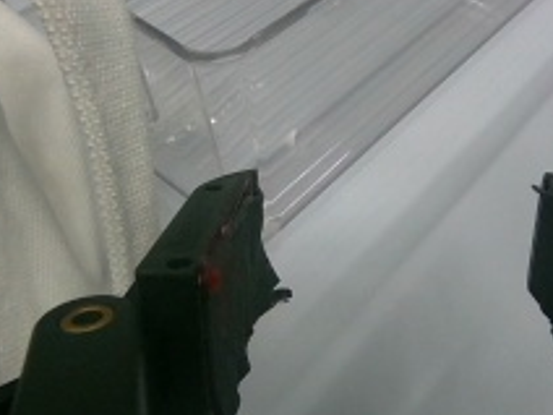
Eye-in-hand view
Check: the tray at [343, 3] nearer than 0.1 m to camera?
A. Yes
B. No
B
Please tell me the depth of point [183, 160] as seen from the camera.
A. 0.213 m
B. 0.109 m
A
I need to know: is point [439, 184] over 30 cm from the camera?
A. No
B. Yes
A
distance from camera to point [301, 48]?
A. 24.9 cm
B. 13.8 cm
A
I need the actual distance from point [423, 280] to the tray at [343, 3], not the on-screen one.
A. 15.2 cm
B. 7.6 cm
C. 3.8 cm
A
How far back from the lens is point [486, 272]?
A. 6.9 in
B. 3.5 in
A
